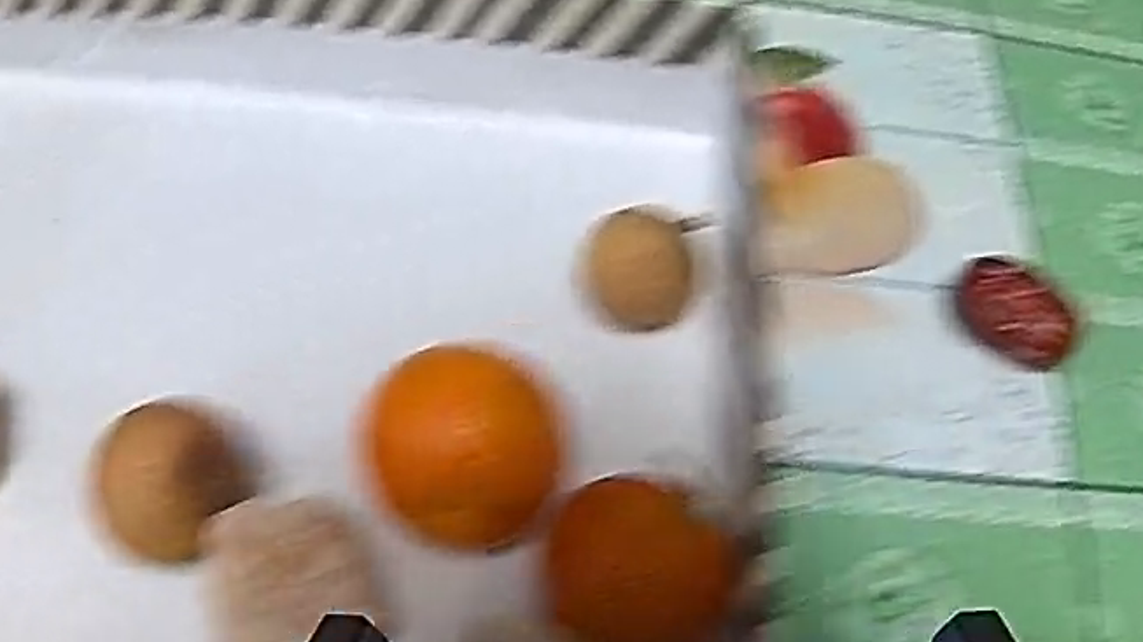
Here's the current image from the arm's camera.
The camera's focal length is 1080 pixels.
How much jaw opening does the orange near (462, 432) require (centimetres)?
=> 3.2 cm
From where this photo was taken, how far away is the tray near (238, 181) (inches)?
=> 8.7 in
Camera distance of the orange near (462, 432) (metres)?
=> 0.163 m
